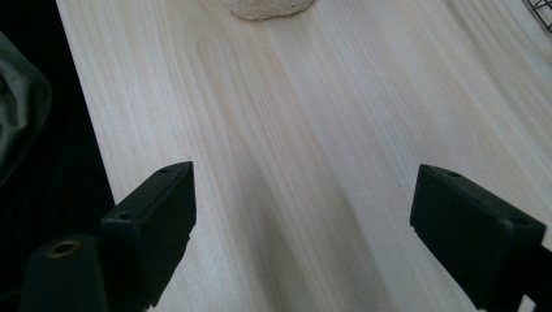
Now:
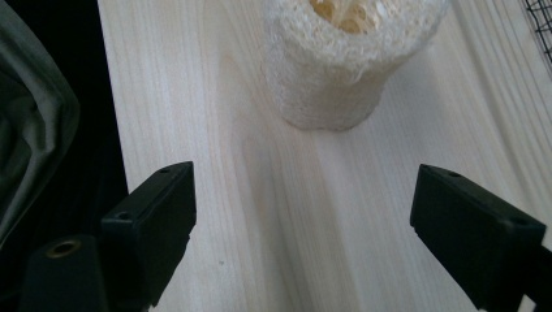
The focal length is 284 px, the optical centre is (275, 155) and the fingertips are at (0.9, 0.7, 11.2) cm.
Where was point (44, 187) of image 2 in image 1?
[21, 166]
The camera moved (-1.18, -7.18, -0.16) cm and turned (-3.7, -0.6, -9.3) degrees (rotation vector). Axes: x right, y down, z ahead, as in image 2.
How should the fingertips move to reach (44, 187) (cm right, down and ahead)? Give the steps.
Match in image 1: (21, 166)
Lens distortion: small
Corrected for the turn = (21, 166) rotated by (3.7, 0.6, 9.3) degrees = (28, 107)
Parallax in y = 107 - 187 = -80 px
Pixels from centre = 107 - 155 = -48 px
Depth = (focal length × move down - pixels from centre × move ahead) / parallax = (284 × (-7.18) - (-48) × (-0.16)) / (-80) = (-2039.12 - 7.68) / (-80) = -2046.8 / (-80) = 25.6 cm
Right of the camera ≈ -21.0 cm
Down from the camera ≈ 2.9 cm
From the fingertips = (right, down, depth) - fingertips = (-21.0, 2.9, 25.6) - (0.9, 0.7, 11.2) = (-21.9, 2.2, 14.4) cm
Would closing now pinch that exact spot? no
